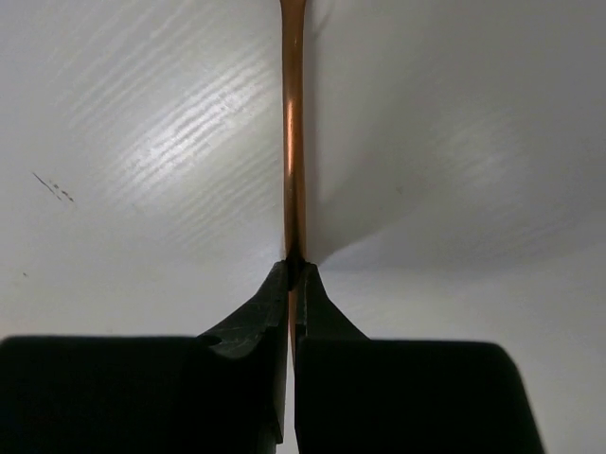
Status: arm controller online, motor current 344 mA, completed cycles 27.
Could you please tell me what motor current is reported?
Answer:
344 mA
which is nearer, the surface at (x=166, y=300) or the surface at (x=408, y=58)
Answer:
surface at (x=408, y=58)
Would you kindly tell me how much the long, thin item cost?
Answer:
I'm sorry, but I can't tell its price from a photo.
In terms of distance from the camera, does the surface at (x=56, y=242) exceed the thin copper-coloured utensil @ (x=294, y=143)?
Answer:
Yep
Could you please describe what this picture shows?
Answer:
A black gripper is holding a thin, shiny copper-coloured rod or handle above a pale, lightly marked surface.
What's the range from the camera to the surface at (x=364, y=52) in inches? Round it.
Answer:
4
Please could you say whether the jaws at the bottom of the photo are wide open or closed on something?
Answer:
They are closed on something.
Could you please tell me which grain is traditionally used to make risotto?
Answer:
Short-grain rice, such as Arborio
